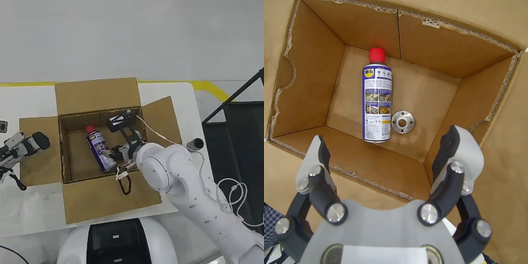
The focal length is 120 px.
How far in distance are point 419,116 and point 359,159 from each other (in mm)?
174

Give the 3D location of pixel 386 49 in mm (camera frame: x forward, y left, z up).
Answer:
(248, 22, 173)

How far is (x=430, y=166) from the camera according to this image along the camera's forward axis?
0.907ft

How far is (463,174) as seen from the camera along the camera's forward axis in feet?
0.251

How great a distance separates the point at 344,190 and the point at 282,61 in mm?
218

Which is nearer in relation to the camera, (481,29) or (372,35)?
(481,29)

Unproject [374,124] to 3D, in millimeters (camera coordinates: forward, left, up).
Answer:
(256, 48, 16)

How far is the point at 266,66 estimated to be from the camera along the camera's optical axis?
15.7 cm

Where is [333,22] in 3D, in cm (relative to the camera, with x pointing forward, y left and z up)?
(18.8, 10.8, 19.0)

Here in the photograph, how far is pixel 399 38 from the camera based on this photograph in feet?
0.622

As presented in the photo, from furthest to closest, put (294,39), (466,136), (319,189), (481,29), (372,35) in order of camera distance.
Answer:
(372,35), (294,39), (481,29), (466,136), (319,189)

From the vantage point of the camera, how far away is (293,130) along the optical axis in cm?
22.6

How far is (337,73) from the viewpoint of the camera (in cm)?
29.5

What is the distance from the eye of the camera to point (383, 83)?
0.796 feet

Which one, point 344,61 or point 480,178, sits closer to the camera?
point 480,178

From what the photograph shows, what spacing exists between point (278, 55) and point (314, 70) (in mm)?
67

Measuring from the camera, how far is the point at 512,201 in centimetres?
13.1

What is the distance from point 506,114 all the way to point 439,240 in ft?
0.509

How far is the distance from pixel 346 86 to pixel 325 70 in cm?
6.4

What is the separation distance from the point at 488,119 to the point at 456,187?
124 mm

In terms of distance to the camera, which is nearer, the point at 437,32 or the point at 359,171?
the point at 437,32

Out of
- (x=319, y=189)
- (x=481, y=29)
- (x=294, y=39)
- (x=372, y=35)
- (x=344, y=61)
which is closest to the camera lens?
(x=319, y=189)

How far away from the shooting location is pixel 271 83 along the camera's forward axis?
0.539ft
